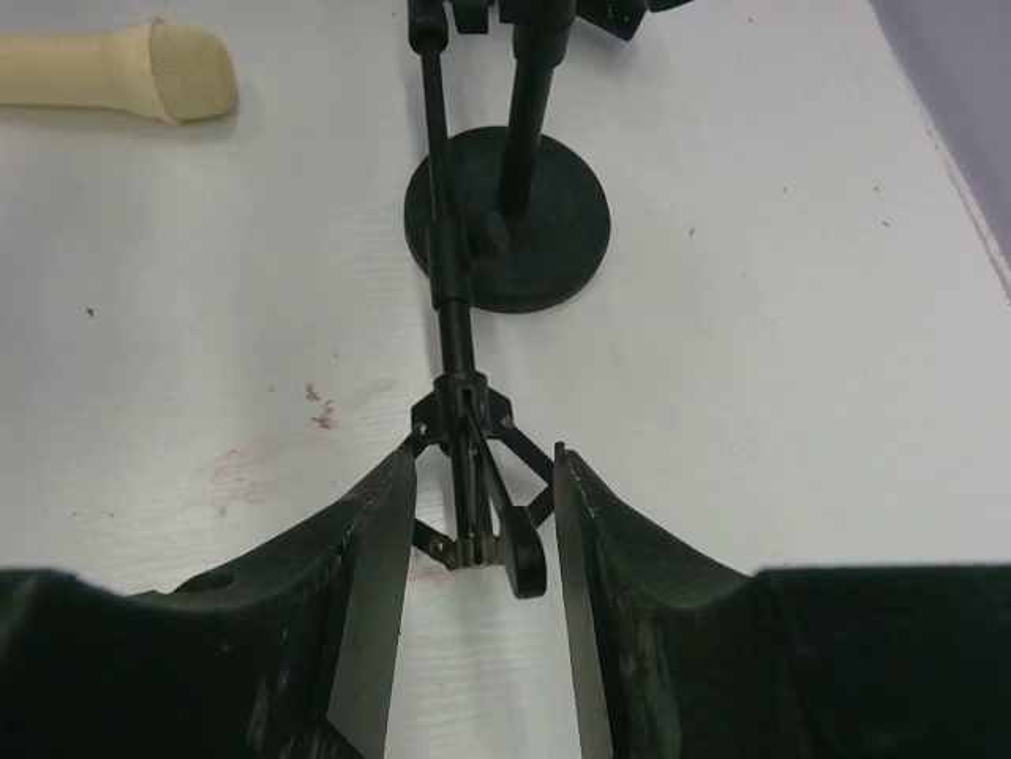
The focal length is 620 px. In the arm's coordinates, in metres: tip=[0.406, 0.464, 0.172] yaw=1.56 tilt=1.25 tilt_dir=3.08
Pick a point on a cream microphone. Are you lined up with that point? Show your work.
Cream microphone: at (155, 70)
Going straight down, the gripper lands at: (453, 527)
Gap right in the image ≈ -0.153 m
Gap up in the image ≈ 0.224 m
Image right, in the arm's axes = (cos(yaw), sin(yaw)) = (cos(1.56), sin(1.56)) = (0.011, 1.000)
Image up, in the arm's axes = (-sin(yaw), cos(yaw)) = (-1.000, 0.011)
Move = gap right × image right + gap up × image up = -0.153 × (0.011, 1.000) + 0.224 × (-1.000, 0.011) = (-0.226, -0.151) m
New position = tip + move = (0.406, 0.464) + (-0.226, -0.151) = (0.180, 0.313) m
Distance to move = √((-0.226)² + (-0.151)²) = 0.272 m
Lined up (within 0.02 m)? 0.272 ≥ 0.02, so no
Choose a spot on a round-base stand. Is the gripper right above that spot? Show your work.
Round-base stand: at (559, 236)
Going straight down, the gripper lands at: (453, 527)
Gap right in the image ≈ 0.057 m
Gap up in the image ≈ 0.162 m
Image right, in the arm's axes = (cos(yaw), sin(yaw)) = (cos(1.56), sin(1.56)) = (0.011, 1.000)
Image up, in the arm's axes = (-sin(yaw), cos(yaw)) = (-1.000, 0.011)
Move = gap right × image right + gap up × image up = 0.057 × (0.011, 1.000) + 0.162 × (-1.000, 0.011) = (-0.161, 0.059) m
New position = tip + move = (0.406, 0.464) + (-0.161, 0.059) = (0.245, 0.523) m
Distance to move = √((-0.161)² + 0.059²) = 0.171 m
Lined up (within 0.02 m)? 0.171 ≥ 0.02, so no
